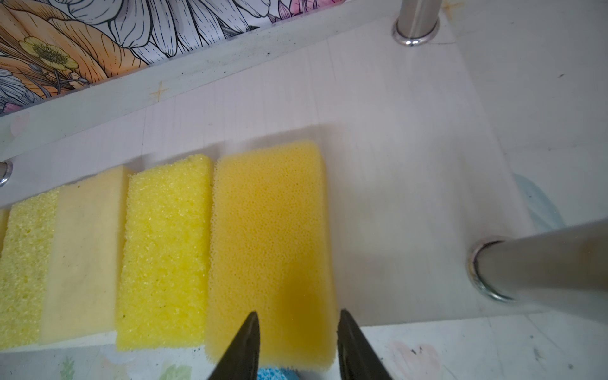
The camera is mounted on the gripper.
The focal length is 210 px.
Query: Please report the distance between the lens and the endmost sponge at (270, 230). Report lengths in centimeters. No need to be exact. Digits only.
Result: 12
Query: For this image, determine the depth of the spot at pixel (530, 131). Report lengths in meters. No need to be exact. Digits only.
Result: 0.18
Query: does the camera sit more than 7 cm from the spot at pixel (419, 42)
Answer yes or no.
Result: yes
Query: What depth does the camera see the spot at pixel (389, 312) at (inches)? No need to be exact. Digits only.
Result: 5
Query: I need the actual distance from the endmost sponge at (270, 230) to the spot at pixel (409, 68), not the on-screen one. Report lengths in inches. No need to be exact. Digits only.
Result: 6
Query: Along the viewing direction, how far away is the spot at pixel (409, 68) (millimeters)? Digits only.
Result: 152
